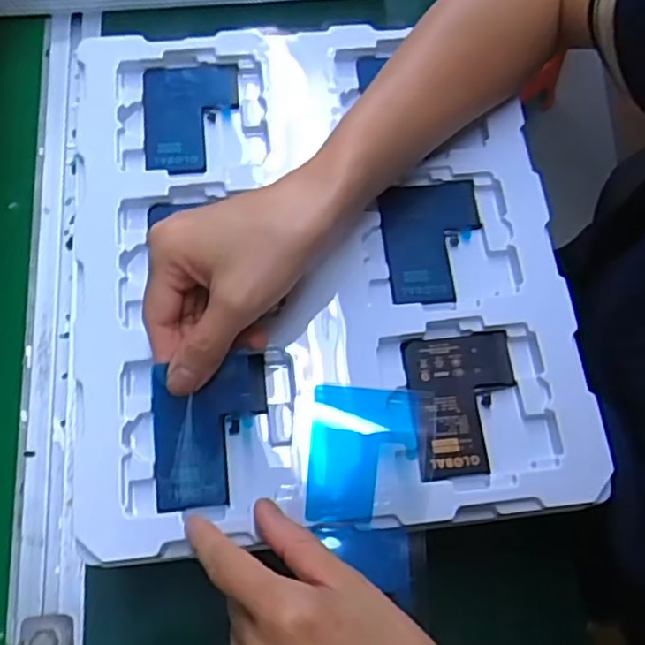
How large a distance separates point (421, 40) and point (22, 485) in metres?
0.357

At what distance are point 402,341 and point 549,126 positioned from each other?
760mm

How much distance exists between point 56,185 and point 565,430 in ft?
1.261

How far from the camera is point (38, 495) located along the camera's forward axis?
1.322ft

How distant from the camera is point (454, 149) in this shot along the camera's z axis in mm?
402

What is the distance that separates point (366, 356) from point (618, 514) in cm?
15.6

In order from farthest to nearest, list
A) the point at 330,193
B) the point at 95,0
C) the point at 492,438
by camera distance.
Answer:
the point at 95,0 > the point at 492,438 > the point at 330,193

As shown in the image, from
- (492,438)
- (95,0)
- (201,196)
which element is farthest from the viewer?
(95,0)

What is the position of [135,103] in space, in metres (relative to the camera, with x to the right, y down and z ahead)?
(-0.118, -0.138, 0.406)

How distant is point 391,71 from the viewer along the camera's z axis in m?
0.348

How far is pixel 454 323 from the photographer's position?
36.9 centimetres

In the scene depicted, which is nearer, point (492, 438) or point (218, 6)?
point (492, 438)

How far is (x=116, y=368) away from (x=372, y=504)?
0.155 metres

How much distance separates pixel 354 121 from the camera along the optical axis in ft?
1.087

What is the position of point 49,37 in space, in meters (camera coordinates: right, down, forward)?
(-0.214, -0.223, 0.504)

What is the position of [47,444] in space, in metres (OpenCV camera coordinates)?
(-0.177, 0.079, 0.414)

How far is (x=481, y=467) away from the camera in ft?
1.138

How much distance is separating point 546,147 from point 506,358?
75.9 cm

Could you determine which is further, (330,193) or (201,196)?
(201,196)

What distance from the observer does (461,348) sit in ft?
1.206

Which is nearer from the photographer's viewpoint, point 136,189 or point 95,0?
point 136,189

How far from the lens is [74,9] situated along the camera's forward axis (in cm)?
51.0

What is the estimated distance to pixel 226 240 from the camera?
0.303 metres
